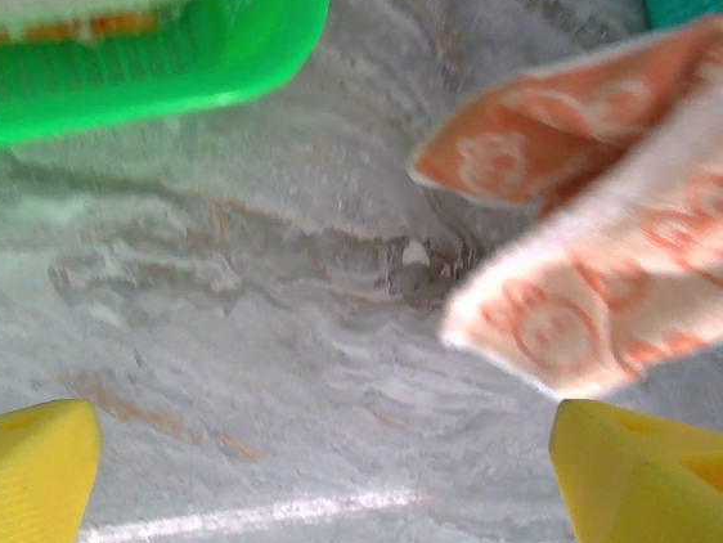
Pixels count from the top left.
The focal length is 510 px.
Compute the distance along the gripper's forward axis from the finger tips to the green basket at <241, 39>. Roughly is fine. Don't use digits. Nine inches
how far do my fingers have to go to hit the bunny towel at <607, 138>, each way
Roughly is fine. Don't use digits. Five inches right, then one inch up, then six inches forward
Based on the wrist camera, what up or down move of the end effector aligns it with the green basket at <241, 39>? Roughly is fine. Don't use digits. Two inches up
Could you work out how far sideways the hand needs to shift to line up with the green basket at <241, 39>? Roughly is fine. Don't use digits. Two inches left
